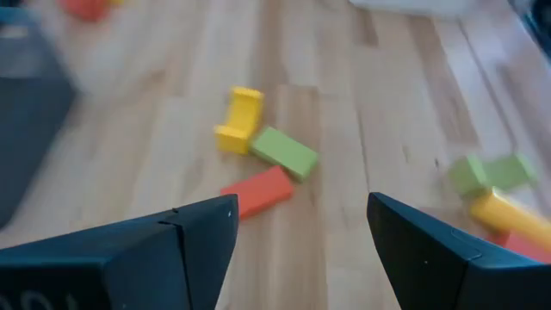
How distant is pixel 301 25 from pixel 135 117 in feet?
0.833

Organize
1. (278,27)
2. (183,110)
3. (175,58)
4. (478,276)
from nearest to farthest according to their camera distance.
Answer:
(478,276) → (183,110) → (175,58) → (278,27)

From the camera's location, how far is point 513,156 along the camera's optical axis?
0.871 ft

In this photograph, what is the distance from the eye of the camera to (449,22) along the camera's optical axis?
415 millimetres

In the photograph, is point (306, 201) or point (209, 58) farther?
point (209, 58)

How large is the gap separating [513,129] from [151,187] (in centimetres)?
39.5

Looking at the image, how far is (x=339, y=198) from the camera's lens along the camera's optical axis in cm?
26.2

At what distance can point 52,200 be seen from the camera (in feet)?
0.813

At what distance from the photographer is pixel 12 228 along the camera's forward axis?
0.766ft

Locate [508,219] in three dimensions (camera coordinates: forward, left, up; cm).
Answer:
(23.2, -19.4, -5.1)

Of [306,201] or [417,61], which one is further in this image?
[417,61]

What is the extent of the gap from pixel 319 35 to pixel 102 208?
0.332 m

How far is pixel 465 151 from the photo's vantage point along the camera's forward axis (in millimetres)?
296

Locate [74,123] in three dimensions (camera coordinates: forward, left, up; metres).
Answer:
(0.290, 0.214, 0.036)

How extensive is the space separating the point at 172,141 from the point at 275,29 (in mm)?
215

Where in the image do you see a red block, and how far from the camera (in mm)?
(256, 191), 246 mm

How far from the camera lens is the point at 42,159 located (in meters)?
0.260

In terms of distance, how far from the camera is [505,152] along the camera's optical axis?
0.978 feet
